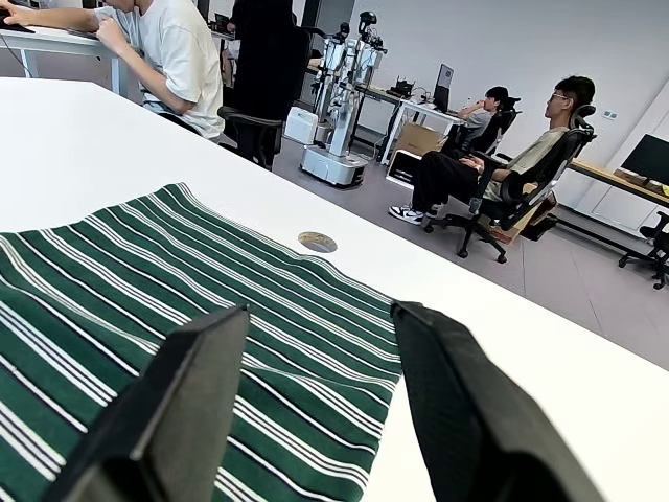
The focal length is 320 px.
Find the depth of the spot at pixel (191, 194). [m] 0.396
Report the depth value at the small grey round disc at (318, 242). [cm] 39.3
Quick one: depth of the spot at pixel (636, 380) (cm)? 33.9
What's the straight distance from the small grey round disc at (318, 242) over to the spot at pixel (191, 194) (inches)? 6.6
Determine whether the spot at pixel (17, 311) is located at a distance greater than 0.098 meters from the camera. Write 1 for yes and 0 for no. 1
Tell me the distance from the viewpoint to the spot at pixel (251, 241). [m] 0.353
